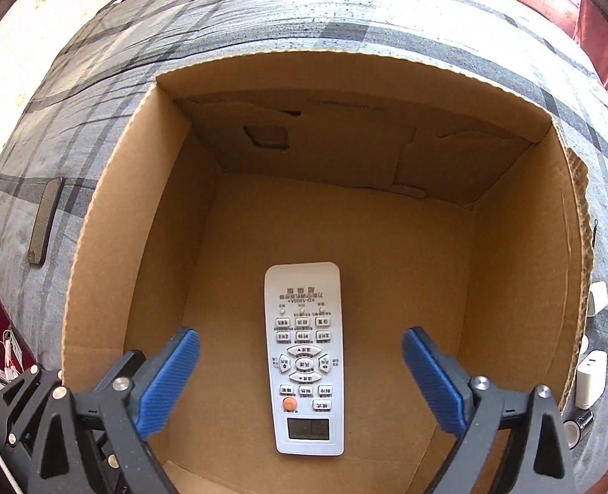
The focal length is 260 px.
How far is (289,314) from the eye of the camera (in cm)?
15.1

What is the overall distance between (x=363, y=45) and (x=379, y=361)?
1.094 feet

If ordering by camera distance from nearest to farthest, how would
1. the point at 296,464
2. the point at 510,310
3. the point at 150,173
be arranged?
the point at 510,310, the point at 150,173, the point at 296,464

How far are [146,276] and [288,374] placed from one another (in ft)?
0.349

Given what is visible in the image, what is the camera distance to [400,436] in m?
0.140

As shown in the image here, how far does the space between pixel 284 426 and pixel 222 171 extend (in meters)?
0.203

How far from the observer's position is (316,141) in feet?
0.494

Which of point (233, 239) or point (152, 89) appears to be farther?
point (233, 239)

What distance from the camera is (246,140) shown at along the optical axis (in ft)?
0.536

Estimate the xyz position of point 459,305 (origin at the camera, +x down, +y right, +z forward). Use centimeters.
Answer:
(4.1, 11.3, 15.7)

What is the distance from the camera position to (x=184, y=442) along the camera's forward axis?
15.8cm

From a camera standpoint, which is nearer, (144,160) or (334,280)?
(144,160)

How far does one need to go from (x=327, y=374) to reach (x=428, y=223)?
128 millimetres

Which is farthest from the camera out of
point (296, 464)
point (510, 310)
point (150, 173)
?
point (296, 464)

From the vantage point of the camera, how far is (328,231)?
0.184m

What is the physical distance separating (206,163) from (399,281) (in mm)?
165

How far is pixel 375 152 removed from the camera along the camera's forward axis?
5.76 inches

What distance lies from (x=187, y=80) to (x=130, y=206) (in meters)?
0.076

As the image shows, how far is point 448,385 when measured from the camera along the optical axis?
65 millimetres

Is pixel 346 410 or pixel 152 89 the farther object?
pixel 346 410

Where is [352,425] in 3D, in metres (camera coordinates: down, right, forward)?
(0.126, 0.035, 0.148)

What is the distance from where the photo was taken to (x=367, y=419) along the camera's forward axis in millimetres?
147

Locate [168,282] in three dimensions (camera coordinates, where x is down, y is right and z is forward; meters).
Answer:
(0.024, -0.095, 0.160)
